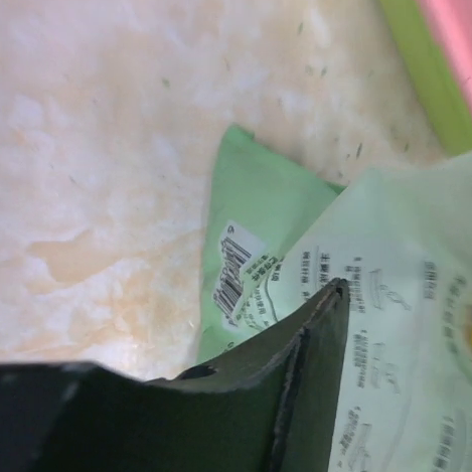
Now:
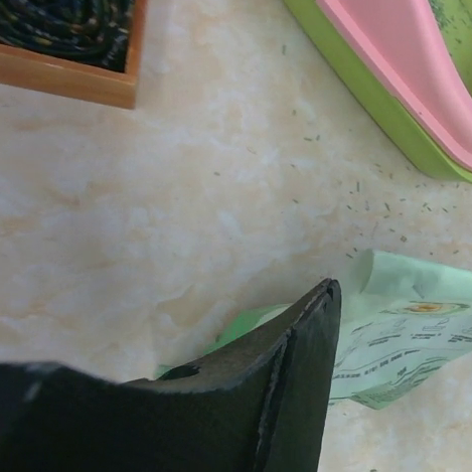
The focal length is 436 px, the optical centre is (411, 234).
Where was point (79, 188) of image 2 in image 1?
out of view
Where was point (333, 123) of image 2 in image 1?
[351, 57]
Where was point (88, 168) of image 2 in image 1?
out of view
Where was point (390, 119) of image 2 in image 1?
[427, 74]
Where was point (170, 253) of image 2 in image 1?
[67, 177]
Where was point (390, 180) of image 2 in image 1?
[405, 153]
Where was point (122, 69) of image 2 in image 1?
out of view
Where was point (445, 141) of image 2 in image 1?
out of view
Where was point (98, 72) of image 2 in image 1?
out of view
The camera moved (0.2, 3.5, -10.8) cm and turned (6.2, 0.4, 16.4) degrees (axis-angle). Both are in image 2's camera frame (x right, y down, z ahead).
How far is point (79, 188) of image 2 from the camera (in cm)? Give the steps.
In image 1: out of view, so can't triangulate
Depth by eye: about 31.7 cm
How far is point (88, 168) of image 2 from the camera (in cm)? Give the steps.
In image 1: out of view, so can't triangulate
Depth by eye: about 32.2 cm
